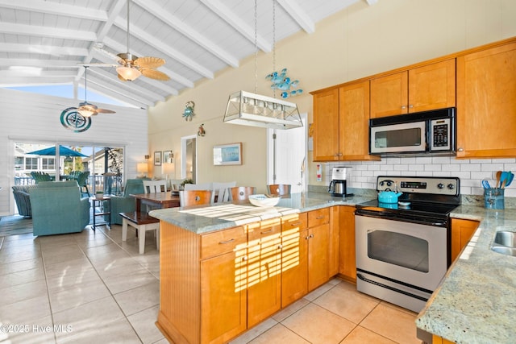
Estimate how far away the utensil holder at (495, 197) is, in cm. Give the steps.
Edges: (494, 187), (494, 209)
Actual span ≈ 19.1 cm
Apparent span = 209 - 187 = 22 px
Focal length ≈ 260 px
Depth = focal length · actual span / apparent span = 260 · 19.1 / 22 = 225.7 cm
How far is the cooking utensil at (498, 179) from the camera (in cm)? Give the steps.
Edges: (498, 170), (496, 187)
Actual span ≈ 15.6 cm
Apparent span = √((498 - 496)² + (187 - 170)²) = 17 px
Depth = focal length · actual span / apparent span = 260 · 15.6 / 17 = 238.6 cm
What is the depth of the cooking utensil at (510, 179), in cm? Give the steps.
Edges: (512, 171), (508, 186)
Actual span ≈ 13.9 cm
Apparent span = √((512 - 508)² + (186 - 171)²) = 16 px
Depth = focal length · actual span / apparent span = 260 · 13.9 / 16 = 225.9 cm
